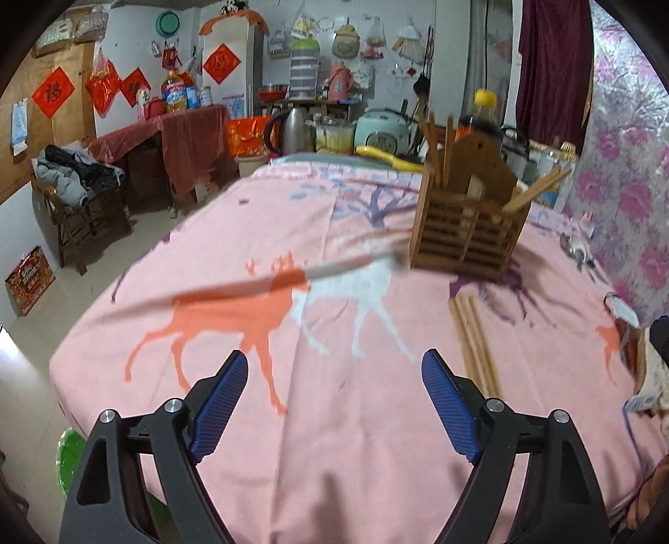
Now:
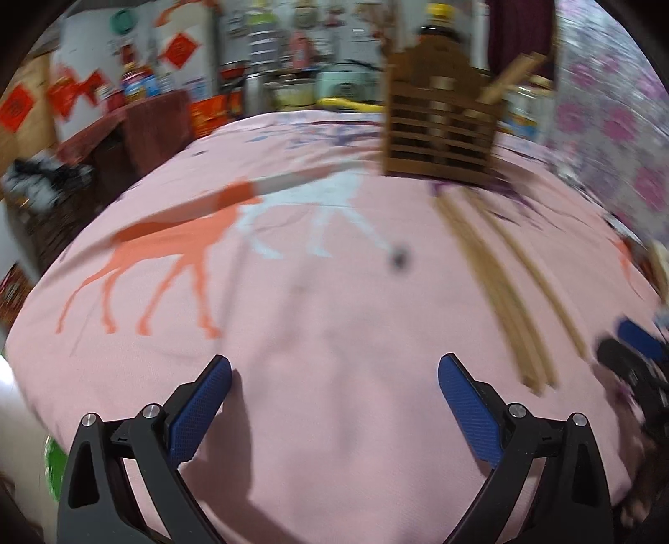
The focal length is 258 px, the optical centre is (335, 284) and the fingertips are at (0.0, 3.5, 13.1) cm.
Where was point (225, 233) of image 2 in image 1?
[283, 320]
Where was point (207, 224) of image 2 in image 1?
[266, 308]
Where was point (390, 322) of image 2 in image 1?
[403, 414]
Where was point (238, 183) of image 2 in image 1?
[291, 269]
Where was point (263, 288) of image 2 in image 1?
[316, 379]
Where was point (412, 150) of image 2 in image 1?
[439, 248]
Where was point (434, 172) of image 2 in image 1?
[455, 267]
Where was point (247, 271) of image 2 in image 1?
[303, 362]
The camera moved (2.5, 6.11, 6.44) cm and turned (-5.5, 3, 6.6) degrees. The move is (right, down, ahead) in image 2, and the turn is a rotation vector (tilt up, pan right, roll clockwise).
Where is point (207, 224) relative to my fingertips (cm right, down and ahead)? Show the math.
In image 1: (266, 308)
Lens distortion: too large to triangulate
Depth by eye ≈ 20.8 cm
Right of the camera ≈ -11.6 cm
Down from the camera ≈ -5.4 cm
From the fingertips = (right, down, depth) - fingertips = (-11.6, -5.4, 20.8) - (0.0, 3.5, 13.1) = (-11.6, -8.9, 7.7) cm
If I closed now, would that point be between the fingertips? no
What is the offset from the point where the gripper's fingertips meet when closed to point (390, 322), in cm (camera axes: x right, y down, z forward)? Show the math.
In image 1: (403, 414)
Lens distortion: too large to triangulate
Depth by eye ≈ 13.7 cm
Right of the camera = (x - centre x) * depth / focal length = (390 - 335) * 13.7 / 258 = 2.9 cm
Down from the camera = (y - centre y) * depth / focal length = (322 - 284) * 13.7 / 258 = 2.0 cm
From the fingertips = (right, down, depth) - fingertips = (2.9, 2.0, 13.7) - (0.0, 3.5, 13.1) = (2.9, -1.5, 0.6) cm
If I closed now, would that point be between the fingertips? maybe
